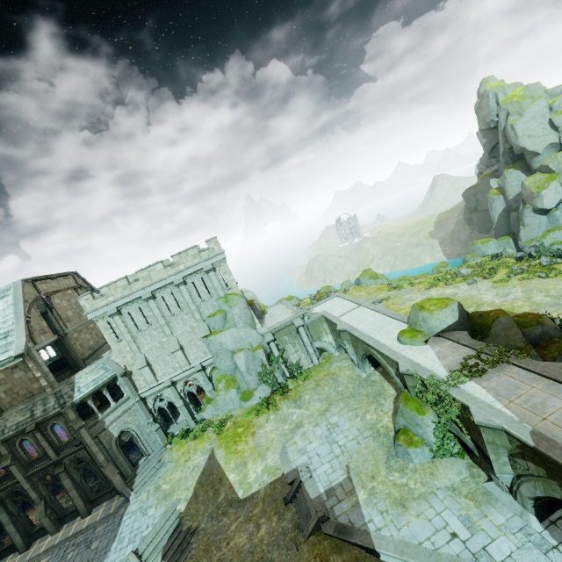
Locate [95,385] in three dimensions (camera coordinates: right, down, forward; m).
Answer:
(-16.55, 9.35, 25.05)

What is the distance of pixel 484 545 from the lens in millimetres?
12047

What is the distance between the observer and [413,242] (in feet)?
247

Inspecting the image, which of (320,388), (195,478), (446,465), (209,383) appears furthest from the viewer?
(209,383)

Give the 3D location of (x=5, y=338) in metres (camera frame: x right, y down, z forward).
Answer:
(-22.98, 4.80, 23.45)

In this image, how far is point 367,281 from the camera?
47844 millimetres

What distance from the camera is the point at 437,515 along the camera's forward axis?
1375 cm

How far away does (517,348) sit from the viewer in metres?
17.4

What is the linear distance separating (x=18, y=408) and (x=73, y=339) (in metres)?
7.26

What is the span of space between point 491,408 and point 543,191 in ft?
109

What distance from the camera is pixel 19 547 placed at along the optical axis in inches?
894

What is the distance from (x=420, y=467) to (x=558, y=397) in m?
8.09

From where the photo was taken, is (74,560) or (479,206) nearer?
(74,560)

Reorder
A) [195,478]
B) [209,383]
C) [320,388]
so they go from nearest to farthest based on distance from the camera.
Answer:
[195,478]
[320,388]
[209,383]

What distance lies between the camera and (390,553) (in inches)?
516

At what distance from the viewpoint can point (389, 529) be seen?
46.0 feet

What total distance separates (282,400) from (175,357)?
11.3 metres

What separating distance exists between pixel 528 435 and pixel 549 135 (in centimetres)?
3944

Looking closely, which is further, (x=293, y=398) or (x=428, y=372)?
(x=293, y=398)

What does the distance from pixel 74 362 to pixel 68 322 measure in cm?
488

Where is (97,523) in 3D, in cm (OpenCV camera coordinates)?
(-1474, 1955, 2262)

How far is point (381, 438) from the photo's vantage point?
18984mm

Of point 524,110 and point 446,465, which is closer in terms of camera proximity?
point 446,465
